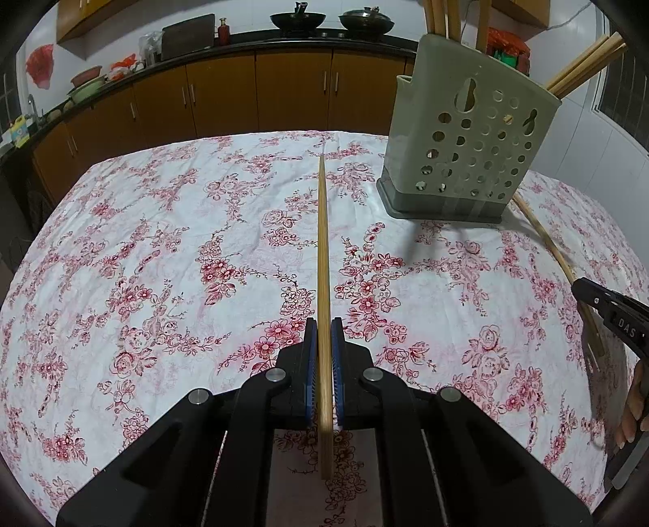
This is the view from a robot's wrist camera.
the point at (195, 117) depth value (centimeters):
109.8
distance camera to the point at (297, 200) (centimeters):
20.3
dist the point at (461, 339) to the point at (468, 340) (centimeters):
0.6
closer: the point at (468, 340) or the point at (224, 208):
point at (468, 340)
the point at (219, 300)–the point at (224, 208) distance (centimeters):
8.9
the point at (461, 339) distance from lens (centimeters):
13.0
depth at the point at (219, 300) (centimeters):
14.0
